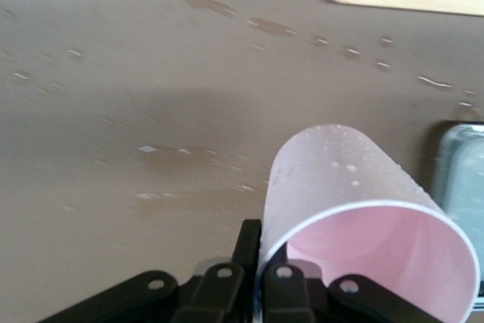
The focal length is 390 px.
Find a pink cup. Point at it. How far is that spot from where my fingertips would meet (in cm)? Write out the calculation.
Where the fingertips would meet: pixel (264, 258), depth: about 16.4 cm
Pink cup: pixel (388, 229), depth: about 19.1 cm
Forward = object depth - fingertip depth = 19.1 - 16.4 = 2.7 cm
Right of the fingertips: about 5.9 cm
Down from the fingertips: about -0.4 cm
Total distance = sqrt(forward^2 + right^2 + down^2) = sqrt(2.7^2 + 5.9^2 + (-0.4)^2) = 6.5 cm
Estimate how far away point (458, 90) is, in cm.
35.9
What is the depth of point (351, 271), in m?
0.187
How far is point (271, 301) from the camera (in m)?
0.106
